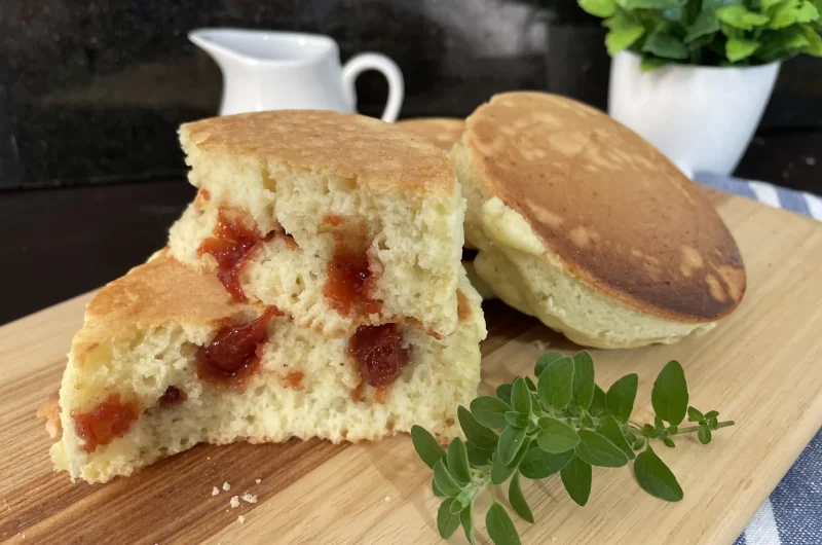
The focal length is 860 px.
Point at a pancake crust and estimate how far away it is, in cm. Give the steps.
Pixel: (606, 206)
Edge pixels: (477, 109), (736, 304)
Apparent size = √((736 − 477)² + (304 − 109)²) = 324 px
Real size ≈ 9.0 cm
Depth = focal length × real size ÷ apparent size = 860 × 9.0 ÷ 324 = 23.9 cm
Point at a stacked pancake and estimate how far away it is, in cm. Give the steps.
Pixel: (282, 299)
Edge pixels: (53, 447), (460, 194)
Apparent size = √((460 − 53)² + (447 − 194)²) = 479 px
Real size ≈ 11.7 cm
Depth = focal length × real size ÷ apparent size = 860 × 11.7 ÷ 479 = 21.0 cm
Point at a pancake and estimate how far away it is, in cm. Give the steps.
Pixel: (263, 396)
Edge pixels: (63, 380), (479, 371)
Apparent size = √((479 − 63)² + (380 − 371)²) = 416 px
Real size ≈ 10.3 cm
Depth = focal length × real size ÷ apparent size = 860 × 10.3 ÷ 416 = 21.3 cm
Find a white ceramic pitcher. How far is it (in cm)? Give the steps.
Pixel: (291, 71)
Edge pixels: (188, 36), (404, 89)
Apparent size = √((404 − 188)² + (89 − 36)²) = 222 px
Real size ≈ 8.1 cm
Depth = focal length × real size ÷ apparent size = 860 × 8.1 ÷ 222 = 31.4 cm
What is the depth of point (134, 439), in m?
0.208
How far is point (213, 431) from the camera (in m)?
0.216
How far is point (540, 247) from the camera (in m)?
0.218
